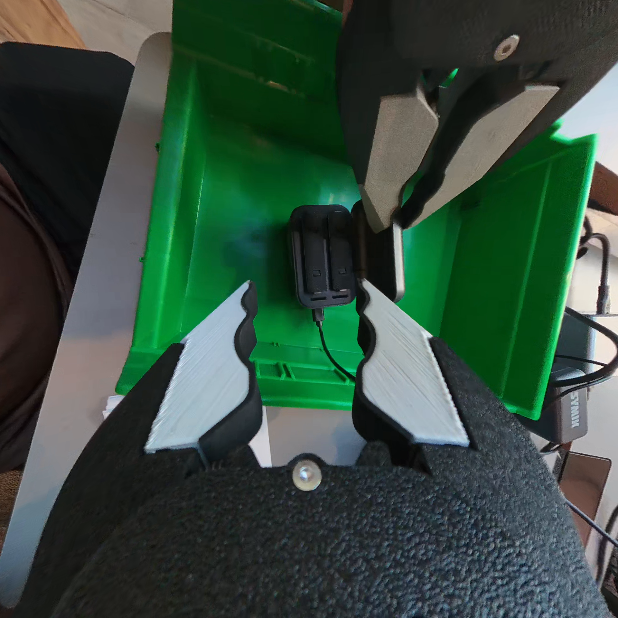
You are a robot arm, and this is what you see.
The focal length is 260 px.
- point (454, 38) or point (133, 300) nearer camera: point (454, 38)
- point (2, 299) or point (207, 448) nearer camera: point (207, 448)
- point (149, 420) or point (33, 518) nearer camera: point (149, 420)
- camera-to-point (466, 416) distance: 2.7 in
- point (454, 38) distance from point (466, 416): 4.0 in
